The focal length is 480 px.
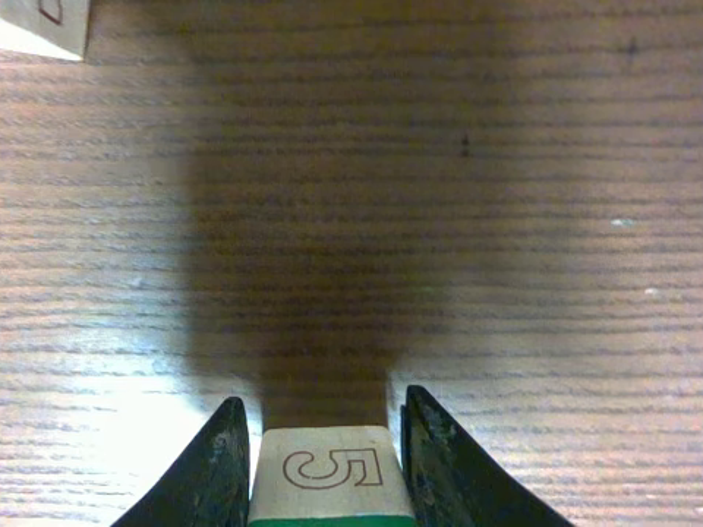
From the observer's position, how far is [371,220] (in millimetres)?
105

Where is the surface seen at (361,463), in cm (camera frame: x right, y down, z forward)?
(0.2, 3.6, 8.6)

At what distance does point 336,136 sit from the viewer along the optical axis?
0.101m

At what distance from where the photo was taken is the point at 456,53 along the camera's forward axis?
0.100 m

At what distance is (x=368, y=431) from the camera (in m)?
0.098

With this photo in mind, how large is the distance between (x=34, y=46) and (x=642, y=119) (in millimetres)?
124

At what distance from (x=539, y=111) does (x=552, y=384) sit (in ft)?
0.203

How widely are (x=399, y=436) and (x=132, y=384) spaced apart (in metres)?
0.064

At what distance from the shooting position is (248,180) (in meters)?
0.101

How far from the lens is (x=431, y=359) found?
0.112 m

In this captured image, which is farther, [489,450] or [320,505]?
[489,450]

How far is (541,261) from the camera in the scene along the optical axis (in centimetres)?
11.0

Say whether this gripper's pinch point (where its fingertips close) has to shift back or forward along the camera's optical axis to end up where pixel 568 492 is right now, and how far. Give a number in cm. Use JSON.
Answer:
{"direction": "forward", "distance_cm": 2.6}

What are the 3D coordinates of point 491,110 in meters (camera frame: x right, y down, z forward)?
(0.029, -0.032, 0.103)

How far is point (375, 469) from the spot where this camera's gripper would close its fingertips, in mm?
16

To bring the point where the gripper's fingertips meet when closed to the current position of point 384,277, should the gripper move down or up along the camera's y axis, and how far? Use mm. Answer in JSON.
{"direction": "up", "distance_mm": 31}

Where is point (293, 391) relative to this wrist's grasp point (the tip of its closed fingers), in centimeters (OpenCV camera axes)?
(-0.6, -0.4, 1.6)

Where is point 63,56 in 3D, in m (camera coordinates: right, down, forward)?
(-0.059, -0.042, 0.091)

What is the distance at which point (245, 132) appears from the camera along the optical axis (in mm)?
100

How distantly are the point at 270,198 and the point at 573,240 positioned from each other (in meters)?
0.068

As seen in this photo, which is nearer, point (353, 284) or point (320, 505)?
point (320, 505)

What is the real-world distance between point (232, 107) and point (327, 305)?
4.8cm

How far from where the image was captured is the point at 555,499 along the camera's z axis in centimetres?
12.1

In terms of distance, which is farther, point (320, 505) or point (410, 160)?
point (410, 160)

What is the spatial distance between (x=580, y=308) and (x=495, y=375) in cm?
2.4
